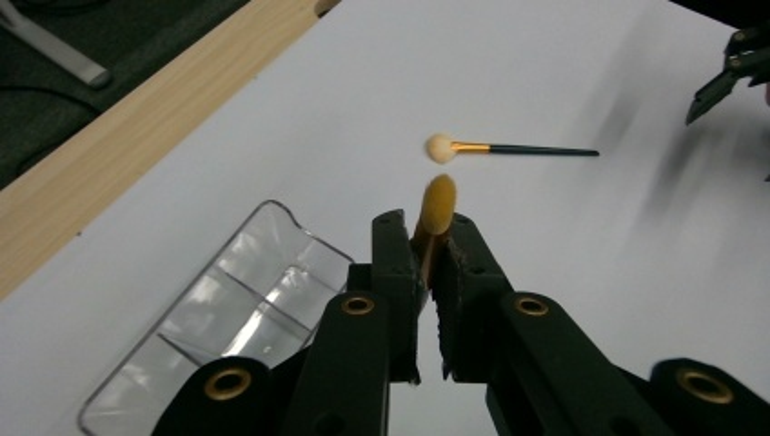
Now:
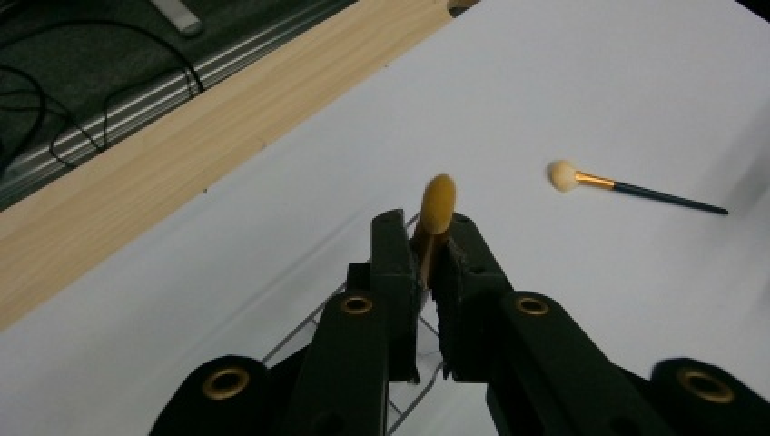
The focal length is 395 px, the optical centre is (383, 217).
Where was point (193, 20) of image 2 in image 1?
[99, 71]
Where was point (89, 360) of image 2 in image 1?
out of view
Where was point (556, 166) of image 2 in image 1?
[432, 140]
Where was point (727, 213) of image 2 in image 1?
[598, 154]
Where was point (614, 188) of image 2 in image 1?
[491, 150]
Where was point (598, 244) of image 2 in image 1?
[482, 206]
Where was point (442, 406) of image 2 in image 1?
hidden
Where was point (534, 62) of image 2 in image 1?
[401, 48]
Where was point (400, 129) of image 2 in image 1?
[275, 135]
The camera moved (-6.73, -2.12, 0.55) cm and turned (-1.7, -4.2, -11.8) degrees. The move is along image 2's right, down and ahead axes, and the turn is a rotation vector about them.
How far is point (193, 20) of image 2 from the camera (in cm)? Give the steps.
Match in image 1: (99, 71)
Lens distortion: small
With the camera's turn undone = (99, 71) rotated by (1.7, 4.2, 11.8) degrees = (172, 14)
Parallax in x = 172 − 193 = -21 px
Pixels from centre = 172 − 383 = -211 px
Depth = (focal length × move right − pixels from centre × move ahead) ÷ parallax = (395 × (-6.73) − (-211) × 0.55) ÷ (-21) = (-2658.35 − (-116.05)) ÷ (-21) = -2542.3 ÷ (-21) = 121.1 cm
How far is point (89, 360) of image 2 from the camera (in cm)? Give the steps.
Match in image 1: out of view, so can't triangulate
Depth ≈ 25.6 cm
